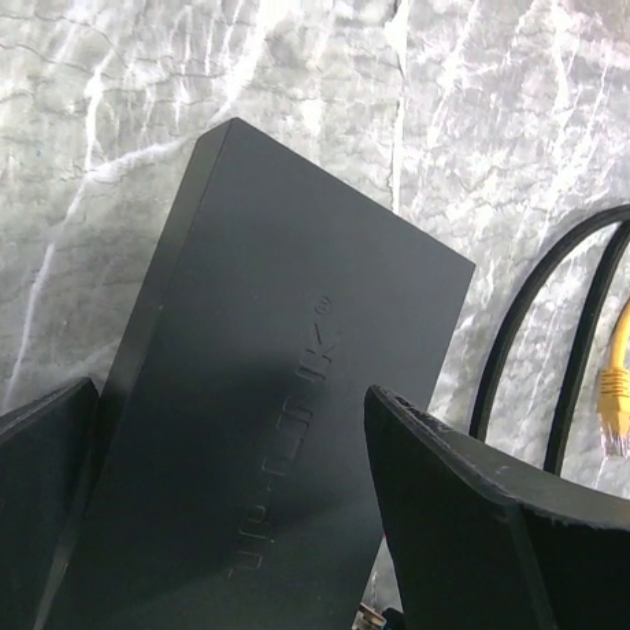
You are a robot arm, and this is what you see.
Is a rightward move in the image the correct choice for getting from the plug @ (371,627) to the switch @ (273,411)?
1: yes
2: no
2
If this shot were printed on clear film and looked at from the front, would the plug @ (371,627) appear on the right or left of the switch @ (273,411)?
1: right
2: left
1
